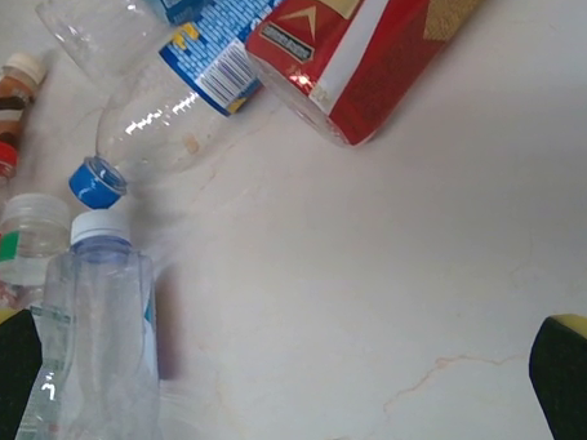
**From the camera's view, which way should the gripper move to get away from the white-capped blue-labelled bottle @ (115, 14): left or right?**
right

**If the arm reached for the image centre instead of the white-capped blue-labelled bottle @ (115, 14), which way would it need to shift to reach the white-capped blue-labelled bottle @ (115, 14), right or left?**
left

